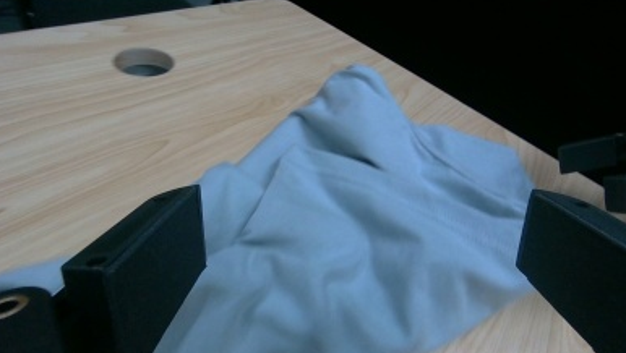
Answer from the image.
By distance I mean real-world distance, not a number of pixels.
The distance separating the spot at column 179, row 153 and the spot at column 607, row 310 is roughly 245 mm.
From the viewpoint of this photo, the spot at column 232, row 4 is 453 mm away.
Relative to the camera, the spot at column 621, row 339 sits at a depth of 64 mm.
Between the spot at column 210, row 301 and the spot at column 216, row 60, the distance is 261 mm.
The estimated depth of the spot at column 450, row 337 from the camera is 195 mm.
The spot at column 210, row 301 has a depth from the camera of 160 mm.
